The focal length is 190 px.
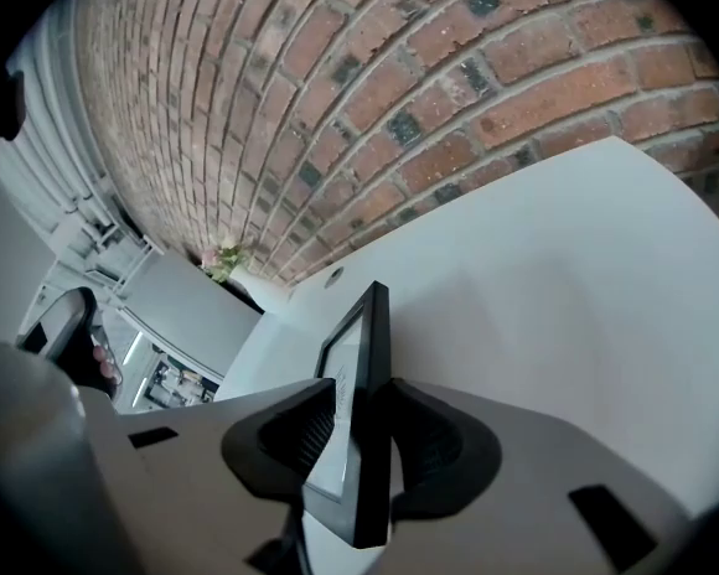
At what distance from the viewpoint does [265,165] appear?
322 mm

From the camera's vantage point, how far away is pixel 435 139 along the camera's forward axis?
0.645 ft

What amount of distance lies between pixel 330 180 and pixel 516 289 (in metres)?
0.321

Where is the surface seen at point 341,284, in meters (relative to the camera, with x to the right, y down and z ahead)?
(-0.034, -0.006, 0.358)

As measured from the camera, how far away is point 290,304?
58.2 cm

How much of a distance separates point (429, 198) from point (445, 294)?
0.182m

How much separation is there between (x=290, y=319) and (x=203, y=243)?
804 millimetres

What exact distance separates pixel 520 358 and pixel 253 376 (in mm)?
547

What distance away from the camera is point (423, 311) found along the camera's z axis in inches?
6.81

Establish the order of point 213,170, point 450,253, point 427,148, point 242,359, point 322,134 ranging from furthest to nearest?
1. point 242,359
2. point 213,170
3. point 322,134
4. point 427,148
5. point 450,253

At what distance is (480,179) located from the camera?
0.694 ft

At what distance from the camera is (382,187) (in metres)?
0.285

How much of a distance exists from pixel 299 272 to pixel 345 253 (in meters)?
0.252

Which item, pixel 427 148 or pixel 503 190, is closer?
pixel 503 190

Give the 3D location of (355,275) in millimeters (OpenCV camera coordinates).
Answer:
(-8, -21, 333)

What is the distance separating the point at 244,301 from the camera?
1.356m

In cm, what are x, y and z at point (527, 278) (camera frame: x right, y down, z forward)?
(12.2, -0.6, 11.0)

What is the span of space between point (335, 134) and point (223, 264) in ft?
1.648

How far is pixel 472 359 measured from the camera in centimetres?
11.3

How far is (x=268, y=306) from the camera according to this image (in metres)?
0.607

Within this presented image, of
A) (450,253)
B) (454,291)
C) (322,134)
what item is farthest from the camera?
(322,134)

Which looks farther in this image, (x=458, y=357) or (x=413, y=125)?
(x=413, y=125)

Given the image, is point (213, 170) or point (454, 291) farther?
point (213, 170)
